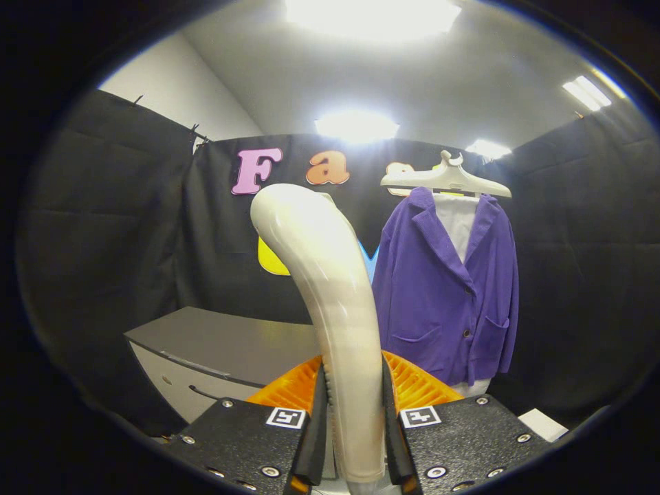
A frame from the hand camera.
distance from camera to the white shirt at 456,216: 20.1 inches.
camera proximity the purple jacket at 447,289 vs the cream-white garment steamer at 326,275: The cream-white garment steamer.
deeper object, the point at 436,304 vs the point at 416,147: The point at 416,147.
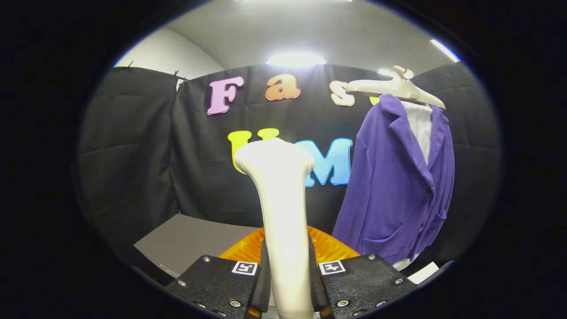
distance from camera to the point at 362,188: 11.4 inches.
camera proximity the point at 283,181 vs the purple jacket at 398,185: The point at 283,181.
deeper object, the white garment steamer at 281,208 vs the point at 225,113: The point at 225,113.
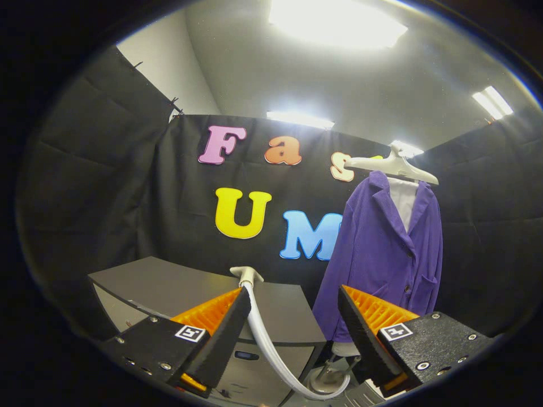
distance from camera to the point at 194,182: 39.4 inches.
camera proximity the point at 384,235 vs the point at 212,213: The point at 384,235.
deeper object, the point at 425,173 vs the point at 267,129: The point at 267,129.
